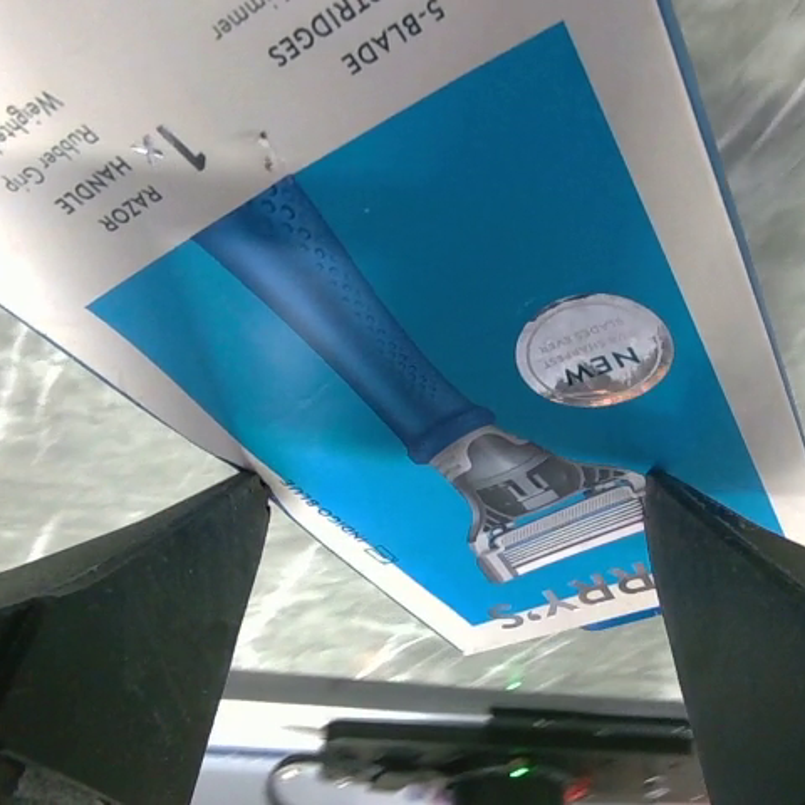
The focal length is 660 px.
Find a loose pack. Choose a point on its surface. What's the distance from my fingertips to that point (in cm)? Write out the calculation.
Where the fingertips would meet: at (454, 485), depth: about 14.9 cm
Loose pack: at (450, 353), depth: about 11.6 cm
Forward = object depth - fingertip depth = 11.6 - 14.9 = -3.3 cm
Right of the fingertips: about 0.1 cm
Down from the fingertips: about -2.7 cm
Distance = sqrt(forward^2 + right^2 + down^2) = sqrt((-3.3)^2 + 0.1^2 + (-2.7)^2) = 4.3 cm
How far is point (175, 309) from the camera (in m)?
0.108
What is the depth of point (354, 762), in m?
0.341
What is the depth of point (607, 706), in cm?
32.8
